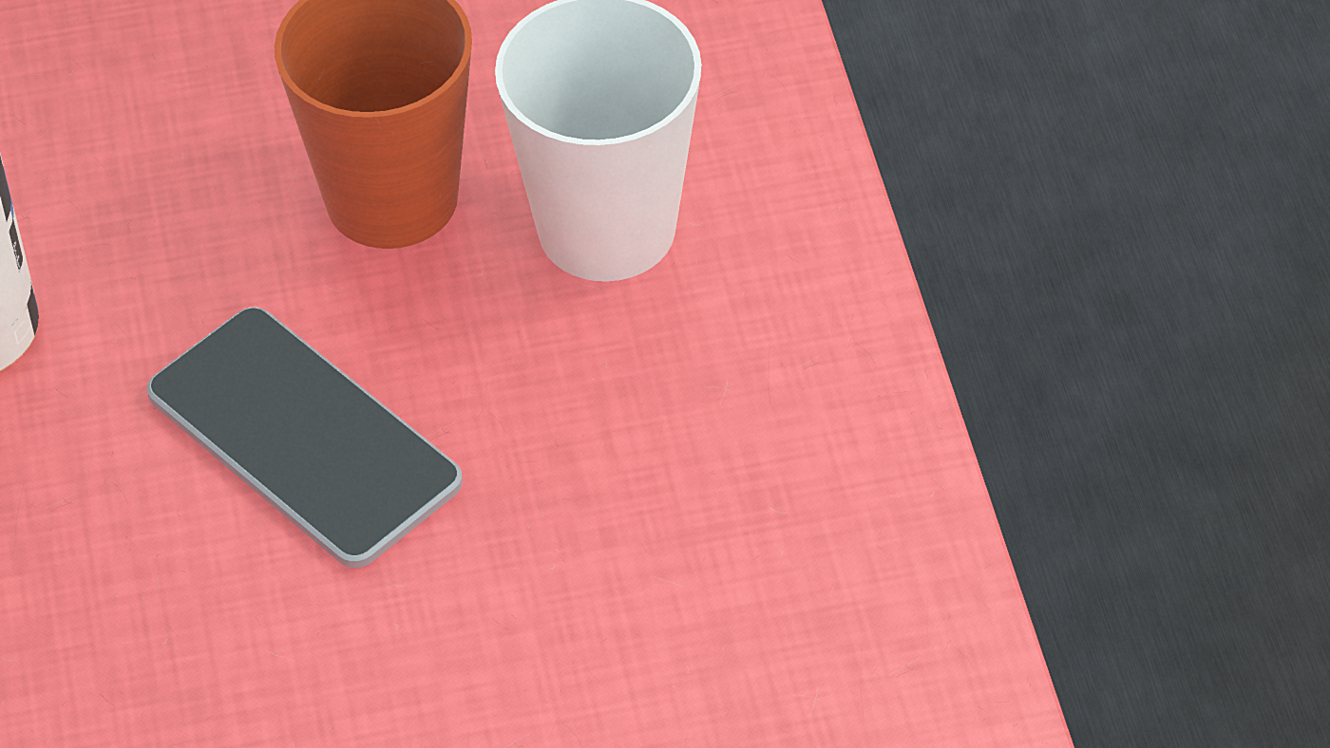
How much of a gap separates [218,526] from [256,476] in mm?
28

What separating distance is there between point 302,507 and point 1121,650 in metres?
1.19

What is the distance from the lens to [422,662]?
1602mm

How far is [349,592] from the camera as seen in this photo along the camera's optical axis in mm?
1625

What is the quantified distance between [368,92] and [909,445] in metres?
0.31

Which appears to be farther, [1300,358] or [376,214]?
[1300,358]

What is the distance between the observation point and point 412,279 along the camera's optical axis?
5.681ft

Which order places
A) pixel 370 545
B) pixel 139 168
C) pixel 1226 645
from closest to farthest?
1. pixel 370 545
2. pixel 139 168
3. pixel 1226 645

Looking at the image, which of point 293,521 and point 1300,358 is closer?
point 293,521

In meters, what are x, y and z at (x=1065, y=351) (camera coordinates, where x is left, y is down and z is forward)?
(-0.306, -0.017, 2.889)

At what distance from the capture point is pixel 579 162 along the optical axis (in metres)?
1.65

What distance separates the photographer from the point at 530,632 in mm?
1610

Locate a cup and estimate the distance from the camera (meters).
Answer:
(601, 96), 1.728 meters

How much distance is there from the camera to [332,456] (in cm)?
166.0

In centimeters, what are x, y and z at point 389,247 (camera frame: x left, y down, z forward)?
(12.7, -5.8, 174.2)

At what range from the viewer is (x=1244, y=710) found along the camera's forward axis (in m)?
2.69

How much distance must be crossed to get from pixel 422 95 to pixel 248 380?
0.534ft

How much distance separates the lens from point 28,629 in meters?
1.62
